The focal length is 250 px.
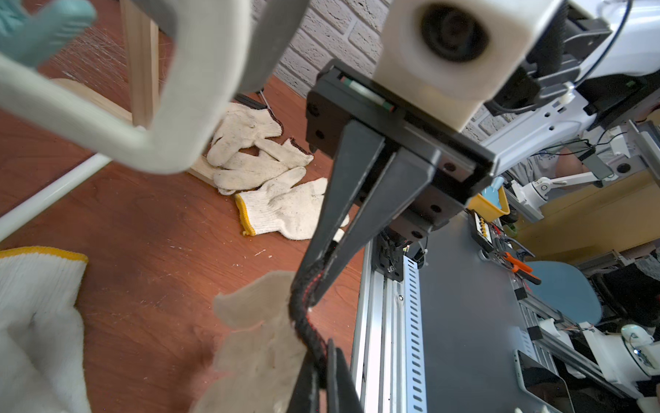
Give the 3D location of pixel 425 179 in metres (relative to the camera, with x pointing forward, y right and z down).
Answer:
(0.127, 0.048, -0.012)

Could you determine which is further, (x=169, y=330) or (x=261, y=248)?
(x=261, y=248)

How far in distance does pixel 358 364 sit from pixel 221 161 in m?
0.336

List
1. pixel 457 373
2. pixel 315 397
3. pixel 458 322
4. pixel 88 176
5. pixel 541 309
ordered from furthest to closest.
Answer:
pixel 541 309 → pixel 458 322 → pixel 457 373 → pixel 88 176 → pixel 315 397

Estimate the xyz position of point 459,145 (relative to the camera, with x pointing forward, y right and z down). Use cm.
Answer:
(13.4, 6.9, -3.0)

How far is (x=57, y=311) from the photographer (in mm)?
203

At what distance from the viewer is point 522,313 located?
0.663m

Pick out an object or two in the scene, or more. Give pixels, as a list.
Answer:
- held glove (253, 332)

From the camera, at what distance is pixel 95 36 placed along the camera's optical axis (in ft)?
1.274

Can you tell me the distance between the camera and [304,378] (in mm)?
74

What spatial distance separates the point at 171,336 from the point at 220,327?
0.047 meters

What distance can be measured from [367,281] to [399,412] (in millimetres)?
174

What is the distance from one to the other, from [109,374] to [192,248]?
0.131 m

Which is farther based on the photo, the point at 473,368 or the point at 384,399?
the point at 473,368

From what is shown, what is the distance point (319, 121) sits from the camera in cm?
13.9

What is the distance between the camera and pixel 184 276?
278mm

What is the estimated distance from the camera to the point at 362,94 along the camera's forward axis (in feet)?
0.465

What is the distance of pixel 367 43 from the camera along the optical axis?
1.925 feet
